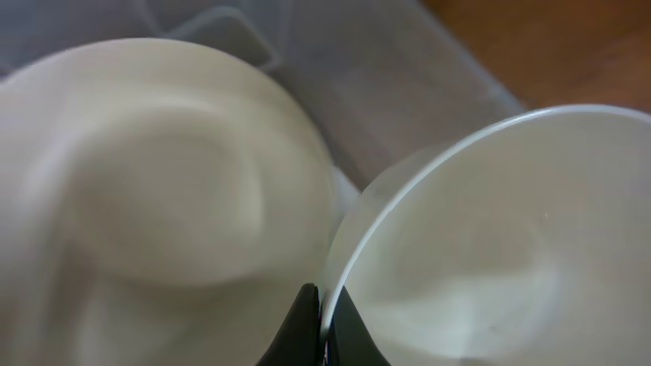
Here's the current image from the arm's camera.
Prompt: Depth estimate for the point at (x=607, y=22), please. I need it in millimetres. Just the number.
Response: 354

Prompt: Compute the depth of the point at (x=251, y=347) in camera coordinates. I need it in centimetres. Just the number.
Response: 20

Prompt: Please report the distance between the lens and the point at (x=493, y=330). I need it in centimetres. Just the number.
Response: 15

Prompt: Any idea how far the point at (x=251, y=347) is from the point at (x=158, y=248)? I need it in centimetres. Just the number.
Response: 9

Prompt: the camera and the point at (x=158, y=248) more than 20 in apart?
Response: no

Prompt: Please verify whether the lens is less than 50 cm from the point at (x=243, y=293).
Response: yes

